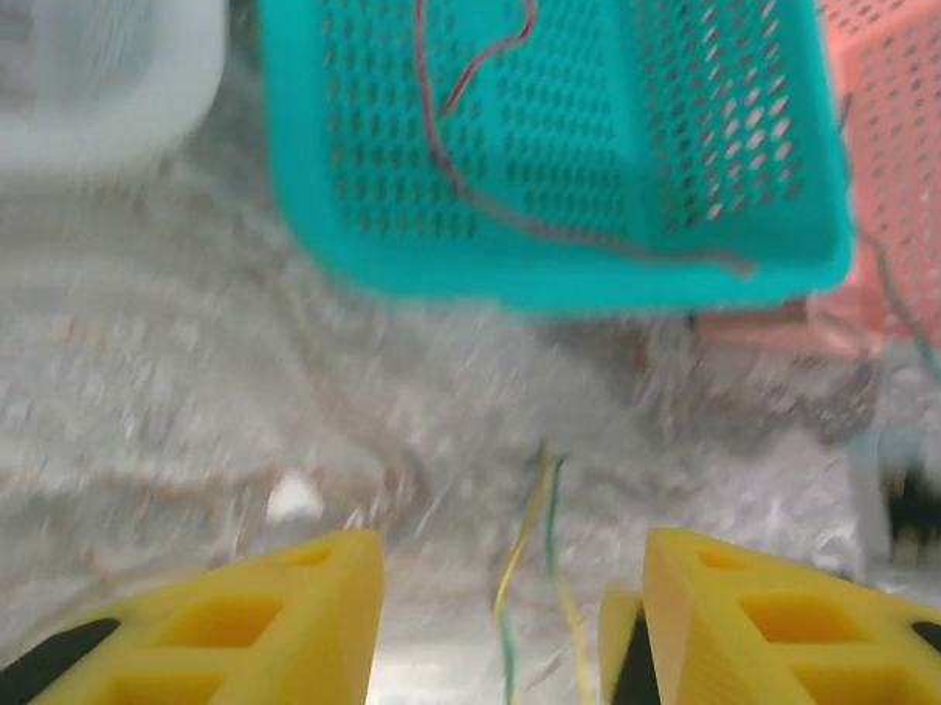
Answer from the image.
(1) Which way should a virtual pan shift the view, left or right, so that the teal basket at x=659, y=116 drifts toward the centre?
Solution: Right
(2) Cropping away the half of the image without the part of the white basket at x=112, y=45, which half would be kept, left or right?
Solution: Left
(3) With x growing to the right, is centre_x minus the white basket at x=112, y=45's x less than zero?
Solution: No
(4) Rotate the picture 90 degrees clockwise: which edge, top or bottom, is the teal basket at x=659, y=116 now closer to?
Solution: Bottom
